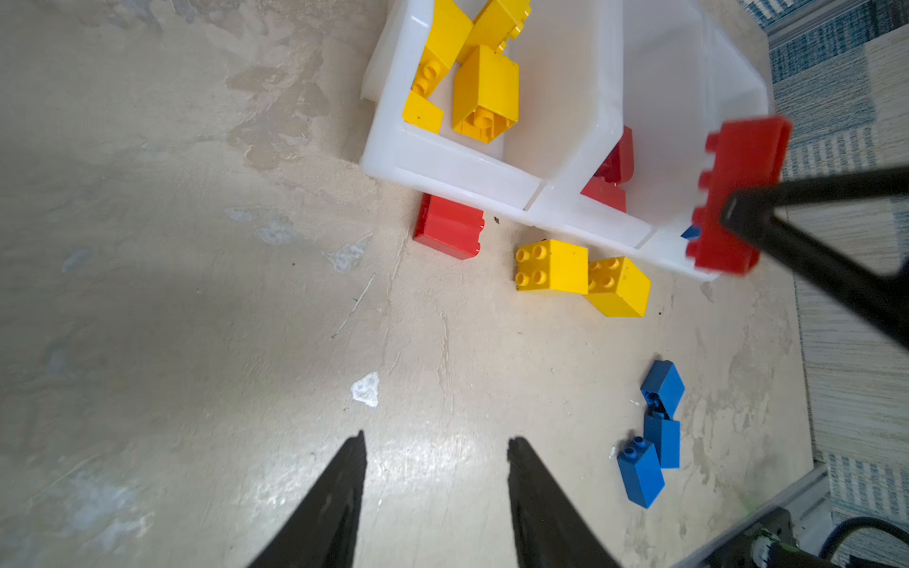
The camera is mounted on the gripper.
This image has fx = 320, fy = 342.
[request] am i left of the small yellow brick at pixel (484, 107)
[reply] Yes.
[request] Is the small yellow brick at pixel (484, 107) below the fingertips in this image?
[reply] No.
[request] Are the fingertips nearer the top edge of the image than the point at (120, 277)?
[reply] No.
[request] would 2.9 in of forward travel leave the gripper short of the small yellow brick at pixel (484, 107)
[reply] Yes.
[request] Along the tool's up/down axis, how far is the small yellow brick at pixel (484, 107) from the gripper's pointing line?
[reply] 3.4 in up.
